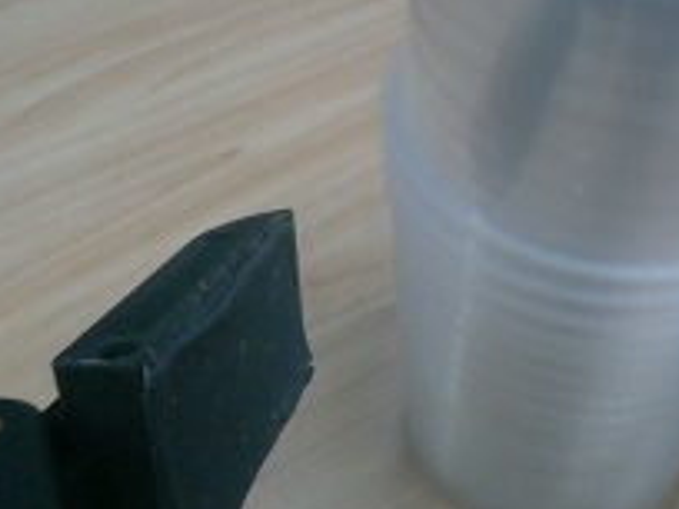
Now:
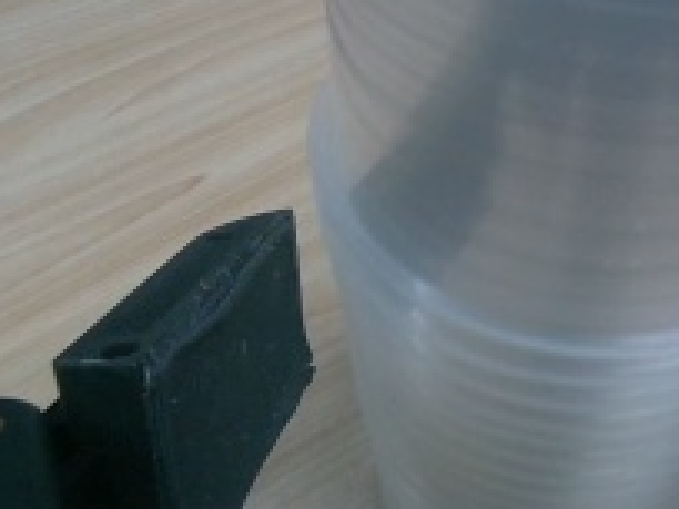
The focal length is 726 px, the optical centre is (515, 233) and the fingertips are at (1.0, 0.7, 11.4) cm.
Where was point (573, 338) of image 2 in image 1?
[600, 259]
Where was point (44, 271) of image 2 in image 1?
[96, 231]
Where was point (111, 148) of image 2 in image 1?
[154, 120]
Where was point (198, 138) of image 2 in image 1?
[234, 113]
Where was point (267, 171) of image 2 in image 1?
[301, 145]
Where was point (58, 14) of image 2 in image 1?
out of view
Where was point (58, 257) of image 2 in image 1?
[108, 219]
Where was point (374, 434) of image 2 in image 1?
[416, 363]
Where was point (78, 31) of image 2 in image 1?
[117, 11]
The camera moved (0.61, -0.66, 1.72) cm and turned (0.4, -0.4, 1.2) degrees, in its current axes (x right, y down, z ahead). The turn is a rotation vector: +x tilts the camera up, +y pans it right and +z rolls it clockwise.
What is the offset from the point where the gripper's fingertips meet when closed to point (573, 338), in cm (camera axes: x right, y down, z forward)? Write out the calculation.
Match in image 1: (600, 259)
Lens distortion: small
Corrected for the turn = (600, 259) rotated by (-0.4, 0.4, -1.2) degrees = (606, 262)
Parallax in y = 262 - 338 = -76 px
Pixels from centre = 262 - 233 = 29 px
Depth = (focal length * move down - pixels from centre * move ahead) / parallax = (726 * (-0.66) - 29 * 1.72) / (-76) = (-479.16 - 49.88) / (-76) = -529.04 / (-76) = 7.0 cm
Right of the camera = (x - centre x) * depth / focal length = (573 - 515) * 7.0 / 726 = 0.6 cm
Down from the camera = (y - centre y) * depth / focal length = (338 - 233) * 7.0 / 726 = 1.0 cm
Offset = (right, down, depth) - fingertips = (0.6, 1.0, 7.0) - (1.0, 0.7, 11.4) = (-0.4, 0.3, -4.4) cm
Between the fingers? maybe
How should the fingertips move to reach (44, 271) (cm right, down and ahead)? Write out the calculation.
Match in image 1: (96, 231)
Lens distortion: small
Corrected for the turn = (96, 231) rotated by (-0.4, 0.4, -1.2) degrees = (103, 245)
Parallax in x = 103 - 44 = 59 px
Pixels from centre = 103 - 515 = -412 px
Depth = (focal length * move right - pixels from centre * move ahead) / parallax = (726 * 0.61 - (-412) * 1.72) / 59 = (442.86 - (-708.64)) / 59 = 1151.5 / 59 = 19.5 cm
Right of the camera ≈ -12.8 cm
Down from the camera ≈ 1.0 cm
Offset = (right, down, depth) - fingertips = (-12.8, 1.0, 19.5) - (1.0, 0.7, 11.4) = (-13.8, 0.3, 8.1) cm
Between the fingers? no
